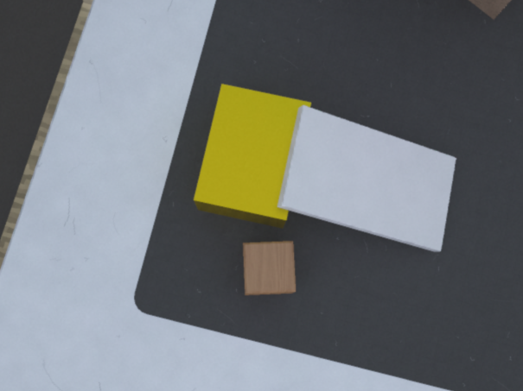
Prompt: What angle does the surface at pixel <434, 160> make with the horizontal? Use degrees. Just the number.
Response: 19

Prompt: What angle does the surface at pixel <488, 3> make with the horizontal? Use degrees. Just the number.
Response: 90

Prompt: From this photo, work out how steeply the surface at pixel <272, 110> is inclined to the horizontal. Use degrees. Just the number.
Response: 0

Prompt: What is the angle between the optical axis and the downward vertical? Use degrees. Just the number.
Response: 12

